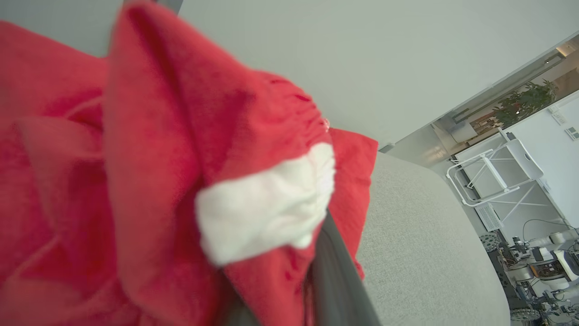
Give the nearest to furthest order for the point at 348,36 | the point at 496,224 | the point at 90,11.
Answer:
the point at 90,11 < the point at 348,36 < the point at 496,224

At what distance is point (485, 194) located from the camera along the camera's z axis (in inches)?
110.20

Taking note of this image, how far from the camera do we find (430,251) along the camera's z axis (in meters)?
0.39

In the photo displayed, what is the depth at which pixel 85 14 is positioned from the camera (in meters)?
0.29

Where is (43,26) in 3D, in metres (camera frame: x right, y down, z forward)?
(-0.344, -0.215, 0.292)

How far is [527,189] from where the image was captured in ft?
8.55

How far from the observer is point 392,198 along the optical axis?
0.41 m

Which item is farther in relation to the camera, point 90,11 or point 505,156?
point 505,156

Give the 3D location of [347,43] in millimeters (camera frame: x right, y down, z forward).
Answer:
(105, -249, 412)

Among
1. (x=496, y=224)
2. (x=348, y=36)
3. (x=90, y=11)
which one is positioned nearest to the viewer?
(x=90, y=11)

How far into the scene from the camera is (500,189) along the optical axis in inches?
105.90

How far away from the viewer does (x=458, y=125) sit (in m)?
3.82

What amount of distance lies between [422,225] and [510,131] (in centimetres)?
348.5

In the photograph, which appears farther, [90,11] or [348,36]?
[348,36]

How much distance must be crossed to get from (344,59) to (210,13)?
252 millimetres

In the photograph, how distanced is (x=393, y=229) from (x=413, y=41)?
363 mm

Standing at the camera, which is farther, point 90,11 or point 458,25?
point 458,25

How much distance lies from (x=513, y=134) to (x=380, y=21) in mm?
3490

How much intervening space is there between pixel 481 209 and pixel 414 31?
323.8 cm

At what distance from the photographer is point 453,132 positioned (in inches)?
148.94

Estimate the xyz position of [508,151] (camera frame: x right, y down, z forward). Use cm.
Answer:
(265.2, -35.4, 265.6)

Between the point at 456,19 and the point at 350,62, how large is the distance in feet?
0.67

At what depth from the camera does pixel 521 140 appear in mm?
2624
